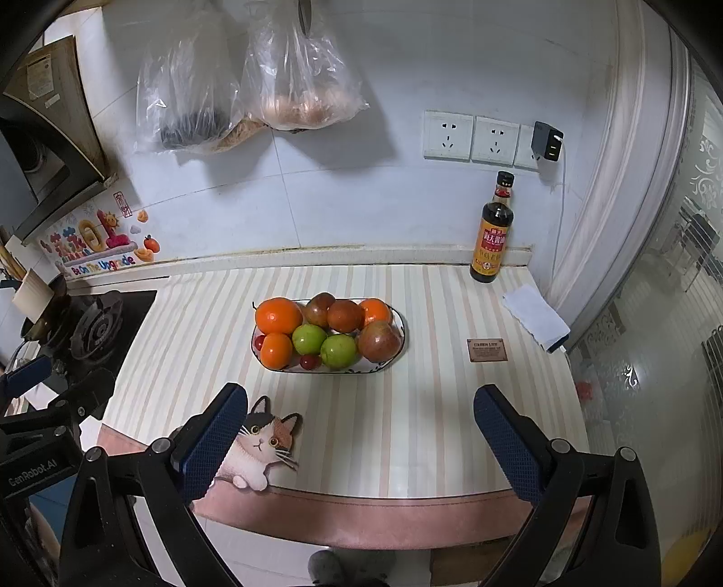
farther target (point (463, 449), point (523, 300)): point (523, 300)
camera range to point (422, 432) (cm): 38.4
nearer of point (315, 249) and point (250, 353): point (250, 353)
